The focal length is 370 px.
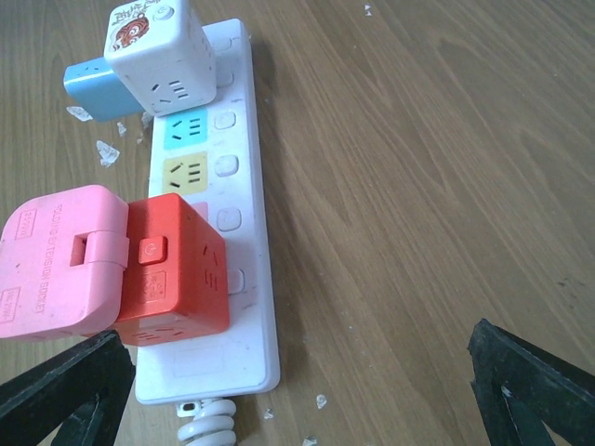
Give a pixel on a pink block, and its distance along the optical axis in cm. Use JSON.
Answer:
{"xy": [56, 260], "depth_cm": 15.2}

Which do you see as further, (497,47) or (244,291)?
(497,47)

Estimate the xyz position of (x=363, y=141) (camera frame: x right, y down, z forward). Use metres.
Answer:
(0.050, -0.063, 0.278)

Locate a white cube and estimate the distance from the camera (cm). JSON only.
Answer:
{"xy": [153, 46], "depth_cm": 22.7}

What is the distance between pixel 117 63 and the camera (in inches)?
9.14

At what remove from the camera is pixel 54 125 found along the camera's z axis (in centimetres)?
34.5

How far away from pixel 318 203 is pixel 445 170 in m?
0.093

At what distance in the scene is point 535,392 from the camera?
0.226ft

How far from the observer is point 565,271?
216 millimetres

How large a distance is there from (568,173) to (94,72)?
1.087 feet

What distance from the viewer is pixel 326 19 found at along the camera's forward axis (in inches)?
13.51

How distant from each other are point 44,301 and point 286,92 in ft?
0.786

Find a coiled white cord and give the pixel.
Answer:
[209,429]

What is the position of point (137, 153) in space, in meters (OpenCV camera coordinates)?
(-0.140, -0.061, 0.313)

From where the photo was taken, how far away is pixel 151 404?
0.199m

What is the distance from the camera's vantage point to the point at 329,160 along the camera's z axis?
27.7 centimetres

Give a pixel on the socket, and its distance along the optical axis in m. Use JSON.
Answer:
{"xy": [246, 167], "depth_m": 0.249}

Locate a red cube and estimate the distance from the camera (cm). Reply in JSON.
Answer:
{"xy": [177, 269], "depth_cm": 15.8}

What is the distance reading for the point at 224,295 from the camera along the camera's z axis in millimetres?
203

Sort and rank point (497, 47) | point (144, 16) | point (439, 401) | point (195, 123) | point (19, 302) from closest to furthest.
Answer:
point (19, 302) → point (439, 401) → point (144, 16) → point (195, 123) → point (497, 47)

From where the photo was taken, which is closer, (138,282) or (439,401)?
(138,282)

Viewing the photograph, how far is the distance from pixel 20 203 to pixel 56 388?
1.041ft
